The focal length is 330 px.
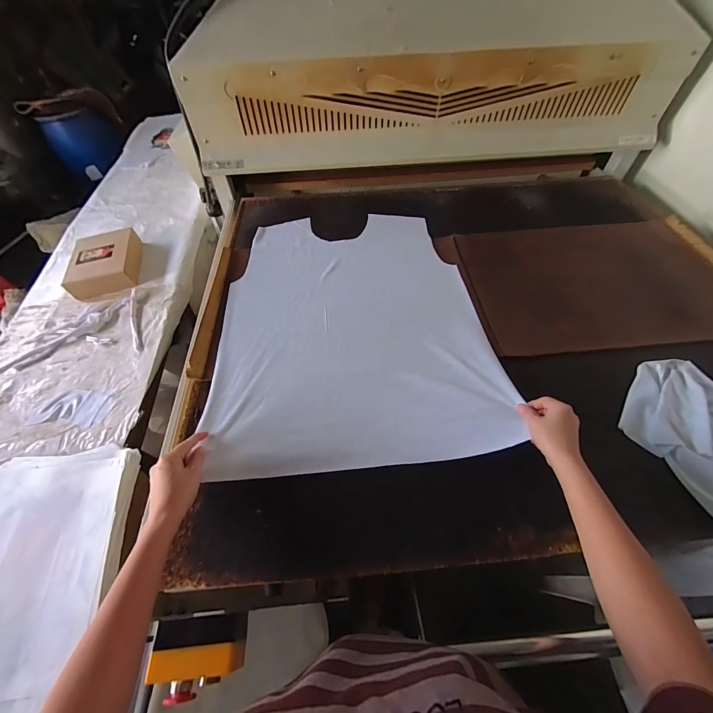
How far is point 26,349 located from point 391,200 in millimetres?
1241

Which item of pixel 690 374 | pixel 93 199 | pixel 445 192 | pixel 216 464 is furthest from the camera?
pixel 93 199

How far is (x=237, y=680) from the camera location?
1.990 ft

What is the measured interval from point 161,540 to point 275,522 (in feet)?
0.515

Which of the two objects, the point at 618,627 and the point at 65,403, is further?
the point at 65,403

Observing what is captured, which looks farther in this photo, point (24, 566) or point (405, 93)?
point (405, 93)

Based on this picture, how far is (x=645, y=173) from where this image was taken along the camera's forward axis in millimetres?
1129

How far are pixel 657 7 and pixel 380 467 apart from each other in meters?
1.494

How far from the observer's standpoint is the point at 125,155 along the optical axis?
180.6 cm

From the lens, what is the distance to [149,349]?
98.1 cm

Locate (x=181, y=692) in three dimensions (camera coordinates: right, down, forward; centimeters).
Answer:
(-23.2, 44.6, 43.4)

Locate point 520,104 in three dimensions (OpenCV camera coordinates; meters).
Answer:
(0.475, -0.730, 0.944)

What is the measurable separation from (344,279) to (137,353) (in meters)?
0.675

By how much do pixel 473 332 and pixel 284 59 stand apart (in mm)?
847

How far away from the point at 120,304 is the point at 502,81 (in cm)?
132.8

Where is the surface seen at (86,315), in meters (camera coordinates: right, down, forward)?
(-0.880, -0.134, 1.063)

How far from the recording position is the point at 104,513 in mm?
600

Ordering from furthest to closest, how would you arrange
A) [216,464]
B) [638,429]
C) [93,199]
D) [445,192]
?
[93,199]
[445,192]
[638,429]
[216,464]

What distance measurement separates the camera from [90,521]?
0.599 m

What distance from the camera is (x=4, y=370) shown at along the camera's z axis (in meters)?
0.979

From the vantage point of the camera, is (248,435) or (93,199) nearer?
(248,435)

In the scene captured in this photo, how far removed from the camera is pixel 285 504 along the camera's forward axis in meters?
0.518

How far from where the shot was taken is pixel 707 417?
0.546 m
